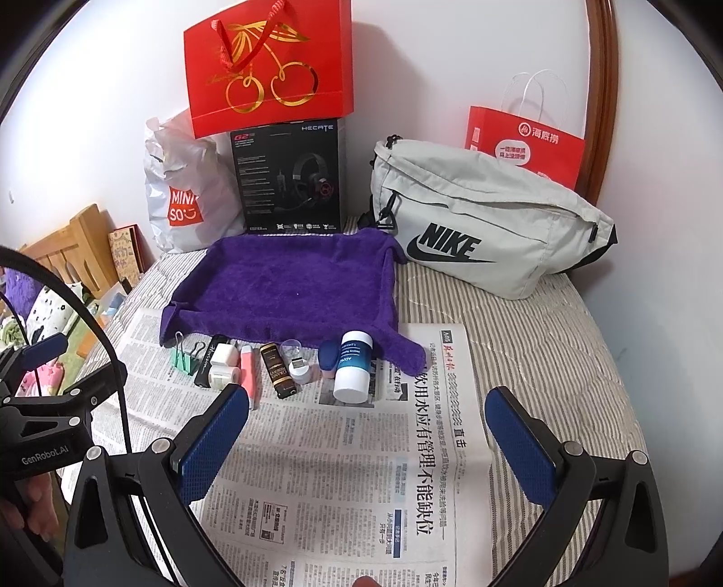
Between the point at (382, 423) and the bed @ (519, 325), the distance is 249 millimetres.
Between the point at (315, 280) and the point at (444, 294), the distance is 202 millimetres.
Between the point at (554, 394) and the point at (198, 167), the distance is 660 millimetres.
